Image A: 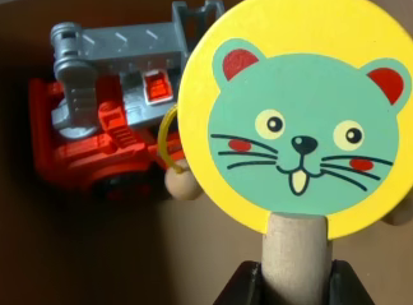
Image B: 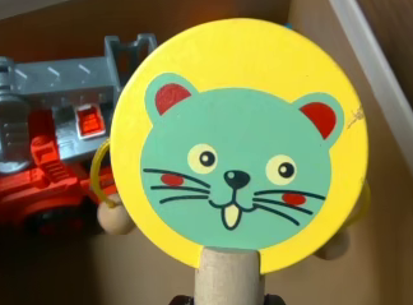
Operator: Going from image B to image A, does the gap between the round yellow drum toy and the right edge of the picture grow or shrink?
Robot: shrink
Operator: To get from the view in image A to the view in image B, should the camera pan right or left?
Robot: right
